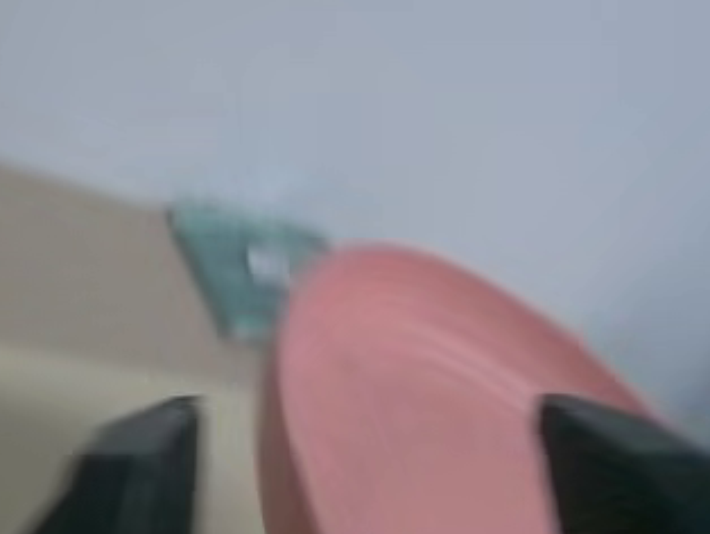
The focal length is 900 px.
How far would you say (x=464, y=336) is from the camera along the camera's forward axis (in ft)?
0.980

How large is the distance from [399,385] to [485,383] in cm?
5.0

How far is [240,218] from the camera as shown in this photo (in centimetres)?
72.6

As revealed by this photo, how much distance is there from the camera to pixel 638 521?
0.077m

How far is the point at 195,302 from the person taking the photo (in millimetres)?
618

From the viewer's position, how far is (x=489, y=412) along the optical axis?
0.284 meters

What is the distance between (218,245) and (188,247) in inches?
0.85

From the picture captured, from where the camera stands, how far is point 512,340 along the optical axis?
0.311 m

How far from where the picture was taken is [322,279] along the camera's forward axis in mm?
246

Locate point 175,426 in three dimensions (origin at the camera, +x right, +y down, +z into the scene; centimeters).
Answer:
(-1.8, 1.6, 8.7)

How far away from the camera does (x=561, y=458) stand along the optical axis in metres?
0.099

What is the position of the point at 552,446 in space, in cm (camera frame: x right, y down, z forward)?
(2.3, 2.1, 10.4)

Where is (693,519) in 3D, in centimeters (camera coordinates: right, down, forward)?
(2.7, 2.0, 7.2)

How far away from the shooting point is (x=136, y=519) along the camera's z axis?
0.070 m
